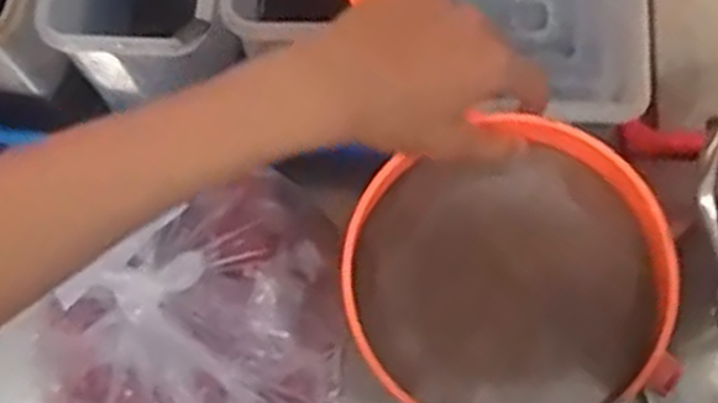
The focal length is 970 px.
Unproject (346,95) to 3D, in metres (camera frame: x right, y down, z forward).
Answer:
(-0.006, -0.051, 0.473)

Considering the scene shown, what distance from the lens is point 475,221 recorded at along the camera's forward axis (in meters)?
0.55

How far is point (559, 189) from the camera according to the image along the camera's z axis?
1.780 ft

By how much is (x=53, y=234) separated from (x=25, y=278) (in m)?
0.02

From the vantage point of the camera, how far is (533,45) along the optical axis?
63.0cm

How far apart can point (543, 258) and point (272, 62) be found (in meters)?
0.19

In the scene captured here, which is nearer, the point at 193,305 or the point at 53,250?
the point at 53,250

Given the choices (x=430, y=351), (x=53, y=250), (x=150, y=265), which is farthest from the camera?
(x=150, y=265)

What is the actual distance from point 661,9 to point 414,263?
0.37 metres

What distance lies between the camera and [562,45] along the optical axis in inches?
24.72

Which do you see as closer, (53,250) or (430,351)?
(53,250)

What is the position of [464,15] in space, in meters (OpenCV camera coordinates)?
(0.054, -0.094, 0.494)

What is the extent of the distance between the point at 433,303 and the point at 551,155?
107mm

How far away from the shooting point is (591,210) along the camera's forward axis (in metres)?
0.54

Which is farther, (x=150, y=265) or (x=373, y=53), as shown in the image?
(x=150, y=265)

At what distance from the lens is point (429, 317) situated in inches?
21.42

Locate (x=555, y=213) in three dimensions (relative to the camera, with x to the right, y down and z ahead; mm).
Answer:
(110, 7, 541)

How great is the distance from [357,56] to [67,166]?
0.487 ft

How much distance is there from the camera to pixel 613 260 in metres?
0.53

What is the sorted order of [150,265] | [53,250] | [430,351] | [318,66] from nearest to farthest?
[53,250]
[318,66]
[430,351]
[150,265]

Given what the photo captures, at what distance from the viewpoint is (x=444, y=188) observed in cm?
55.6

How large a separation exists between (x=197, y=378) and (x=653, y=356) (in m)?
0.29

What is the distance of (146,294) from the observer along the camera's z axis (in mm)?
609
